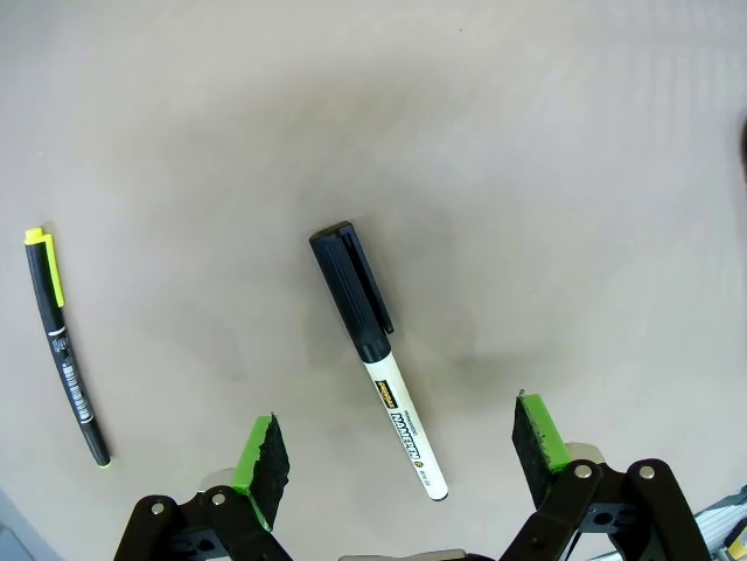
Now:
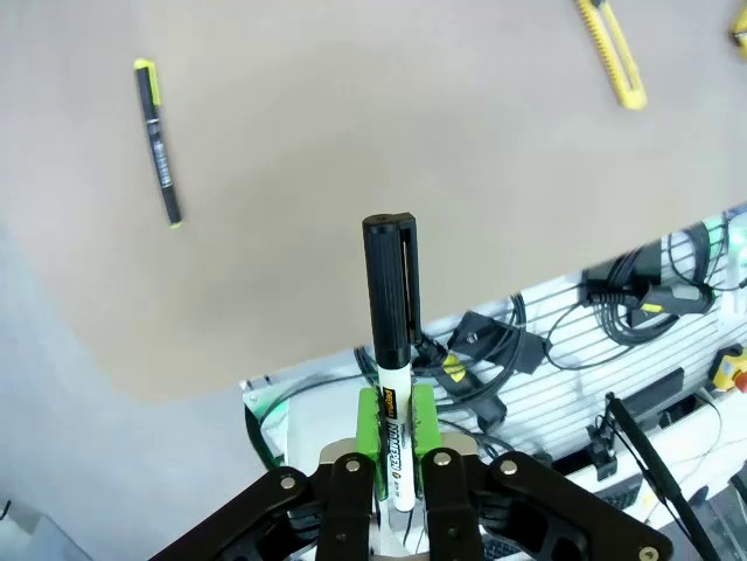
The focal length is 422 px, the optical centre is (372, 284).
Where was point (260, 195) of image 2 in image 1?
[217, 467]
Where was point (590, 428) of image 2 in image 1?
out of view
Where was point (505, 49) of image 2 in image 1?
[650, 301]
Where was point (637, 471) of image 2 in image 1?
out of view
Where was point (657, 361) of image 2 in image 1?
hidden
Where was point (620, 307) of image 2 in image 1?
hidden
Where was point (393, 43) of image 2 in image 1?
[468, 284]
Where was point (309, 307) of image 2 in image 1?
out of view
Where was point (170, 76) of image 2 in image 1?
[74, 268]
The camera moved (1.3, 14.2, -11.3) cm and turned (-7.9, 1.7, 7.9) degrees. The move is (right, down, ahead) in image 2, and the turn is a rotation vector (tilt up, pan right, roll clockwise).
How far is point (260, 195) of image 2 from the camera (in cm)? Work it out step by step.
In image 1: (217, 467)
Lens distortion: too large to triangulate
Depth by eye ≈ 30.9 cm
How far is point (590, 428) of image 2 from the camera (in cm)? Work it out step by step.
In image 1: out of view, so can't triangulate
Depth by eye ≈ 64.1 cm
